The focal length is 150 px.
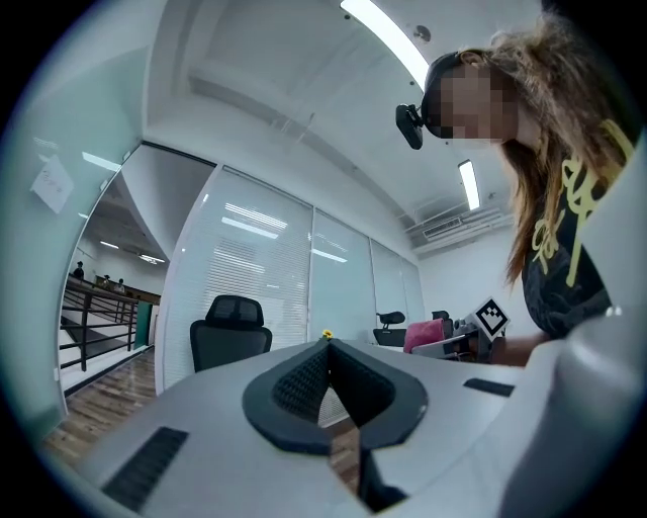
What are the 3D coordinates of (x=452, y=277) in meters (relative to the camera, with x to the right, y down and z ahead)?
(3.016, 0.410, 3.002)

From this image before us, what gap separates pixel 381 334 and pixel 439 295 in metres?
2.607

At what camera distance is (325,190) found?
202.3 cm

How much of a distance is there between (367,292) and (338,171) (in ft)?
6.761

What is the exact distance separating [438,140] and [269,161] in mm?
2482

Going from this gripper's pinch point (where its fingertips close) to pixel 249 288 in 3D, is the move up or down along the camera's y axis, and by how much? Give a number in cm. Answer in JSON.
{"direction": "down", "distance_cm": 16.6}

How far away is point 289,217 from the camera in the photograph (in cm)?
154.3

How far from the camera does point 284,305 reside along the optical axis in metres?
1.236

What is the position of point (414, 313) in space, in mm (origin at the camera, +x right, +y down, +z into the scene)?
(1857, 1093, 2808)

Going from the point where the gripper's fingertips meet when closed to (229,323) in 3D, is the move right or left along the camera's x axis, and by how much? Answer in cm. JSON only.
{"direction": "left", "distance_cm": 61.7}

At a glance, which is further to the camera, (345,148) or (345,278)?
(345,148)

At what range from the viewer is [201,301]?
85.2 cm

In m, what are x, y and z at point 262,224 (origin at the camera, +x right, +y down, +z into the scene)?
(-0.579, -0.335, 1.325)

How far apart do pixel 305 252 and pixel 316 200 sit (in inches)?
29.51

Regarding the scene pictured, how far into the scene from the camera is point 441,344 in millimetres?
216

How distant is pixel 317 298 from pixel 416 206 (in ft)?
10.047

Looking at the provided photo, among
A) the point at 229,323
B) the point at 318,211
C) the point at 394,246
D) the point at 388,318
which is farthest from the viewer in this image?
the point at 394,246

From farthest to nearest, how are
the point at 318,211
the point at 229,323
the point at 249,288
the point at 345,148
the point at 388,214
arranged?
the point at 388,214 → the point at 345,148 → the point at 318,211 → the point at 249,288 → the point at 229,323

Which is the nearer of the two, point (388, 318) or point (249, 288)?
point (249, 288)

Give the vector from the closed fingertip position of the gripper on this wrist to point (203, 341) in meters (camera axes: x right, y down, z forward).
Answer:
(-0.741, 0.436, 0.602)

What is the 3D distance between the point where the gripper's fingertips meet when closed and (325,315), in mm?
1421

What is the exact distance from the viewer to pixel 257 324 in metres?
0.909

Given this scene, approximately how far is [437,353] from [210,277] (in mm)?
1251

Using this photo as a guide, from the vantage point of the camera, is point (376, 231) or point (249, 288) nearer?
point (249, 288)

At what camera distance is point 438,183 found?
2374mm

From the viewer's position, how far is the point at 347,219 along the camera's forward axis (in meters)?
2.145

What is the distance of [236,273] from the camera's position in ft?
3.495
